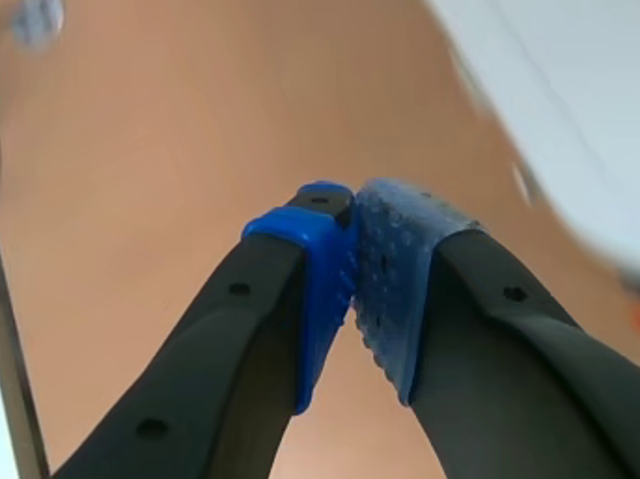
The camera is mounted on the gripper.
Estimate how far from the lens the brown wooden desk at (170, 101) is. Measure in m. From the viewpoint of this photo, the brown wooden desk at (170, 101) is 0.661m away.
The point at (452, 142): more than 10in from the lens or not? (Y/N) Y
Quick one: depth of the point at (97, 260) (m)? The distance from the camera to the point at (97, 260) is 0.654m.
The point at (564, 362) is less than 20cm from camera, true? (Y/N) Y
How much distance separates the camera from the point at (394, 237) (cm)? From where the picture was taken, the point at (394, 237) is about 11.5cm away.
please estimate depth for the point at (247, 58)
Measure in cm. The depth of the point at (247, 58) is 64.0cm.
